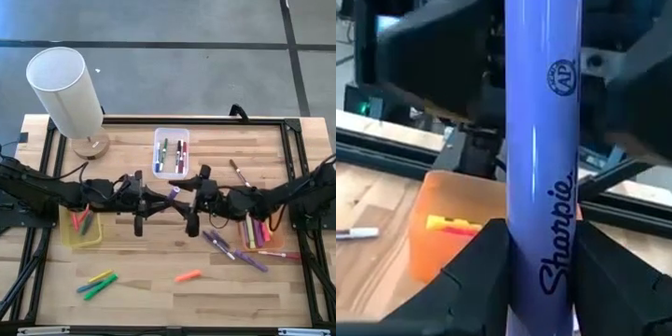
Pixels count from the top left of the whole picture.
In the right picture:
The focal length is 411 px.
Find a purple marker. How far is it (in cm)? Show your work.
Location: (543, 155)
Edge pixels: (507, 180), (576, 180)
Apparent size = 576 - 507 = 69 px
True size: about 1.6 cm
Depth = focal length * true size / apparent size = 411 * 1.6 / 69 = 9.5 cm
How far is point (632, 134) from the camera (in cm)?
8.5
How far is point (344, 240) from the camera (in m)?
0.447
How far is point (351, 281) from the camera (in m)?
0.396
